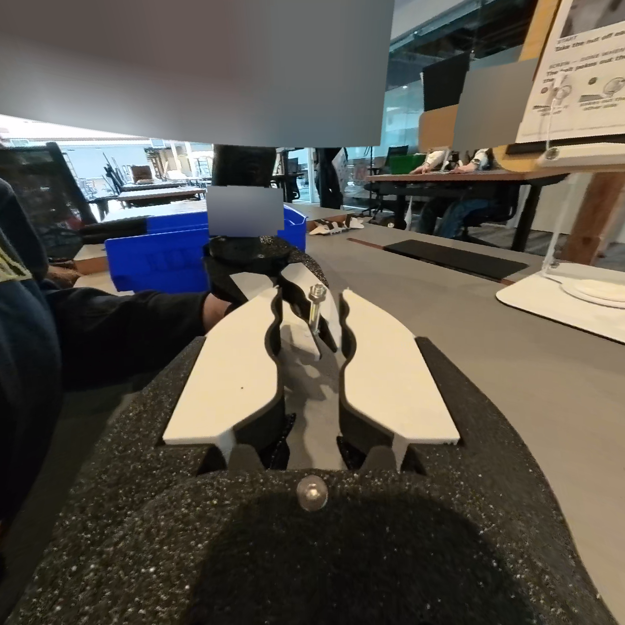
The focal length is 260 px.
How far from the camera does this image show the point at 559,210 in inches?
115.69

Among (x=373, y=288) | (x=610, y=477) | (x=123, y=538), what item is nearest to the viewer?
(x=123, y=538)

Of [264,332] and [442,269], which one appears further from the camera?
[442,269]

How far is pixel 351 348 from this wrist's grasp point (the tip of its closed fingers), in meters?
0.056

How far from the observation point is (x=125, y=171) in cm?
403.3

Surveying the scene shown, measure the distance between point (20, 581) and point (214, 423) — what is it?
0.172 meters

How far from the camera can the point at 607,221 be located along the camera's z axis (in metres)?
1.708

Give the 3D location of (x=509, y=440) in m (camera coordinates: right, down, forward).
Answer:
(0.046, 0.030, 0.061)

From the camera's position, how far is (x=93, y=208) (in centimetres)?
237.5

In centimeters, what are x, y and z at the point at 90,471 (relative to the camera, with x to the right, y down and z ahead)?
(-4.7, 3.3, 5.5)

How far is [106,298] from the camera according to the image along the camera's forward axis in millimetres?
269

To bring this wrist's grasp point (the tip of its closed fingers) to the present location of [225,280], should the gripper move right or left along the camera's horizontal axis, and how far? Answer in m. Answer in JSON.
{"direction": "left", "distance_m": 0.065}

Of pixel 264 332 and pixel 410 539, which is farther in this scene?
pixel 264 332

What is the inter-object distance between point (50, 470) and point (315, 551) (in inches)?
9.32

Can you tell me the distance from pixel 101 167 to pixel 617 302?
594.9 cm

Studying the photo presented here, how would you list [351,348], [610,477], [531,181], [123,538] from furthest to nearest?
[531,181], [610,477], [351,348], [123,538]

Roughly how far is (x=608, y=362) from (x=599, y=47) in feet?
1.104

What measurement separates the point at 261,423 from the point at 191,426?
17 mm

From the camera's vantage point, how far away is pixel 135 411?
67 mm

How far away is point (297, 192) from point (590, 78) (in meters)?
4.820

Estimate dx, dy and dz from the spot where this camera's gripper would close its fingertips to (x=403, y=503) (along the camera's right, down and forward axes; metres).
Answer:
(0.016, 0.044, -0.096)

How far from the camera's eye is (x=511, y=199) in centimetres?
196.6

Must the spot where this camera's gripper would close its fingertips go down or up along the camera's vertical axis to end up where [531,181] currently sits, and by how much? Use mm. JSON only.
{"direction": "up", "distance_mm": 705}

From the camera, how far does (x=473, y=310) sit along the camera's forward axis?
330mm

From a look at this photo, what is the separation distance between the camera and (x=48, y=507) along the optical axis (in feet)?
0.520

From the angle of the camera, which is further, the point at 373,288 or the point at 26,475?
the point at 373,288

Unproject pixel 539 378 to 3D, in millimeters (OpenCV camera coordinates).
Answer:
(195, 56, 226)
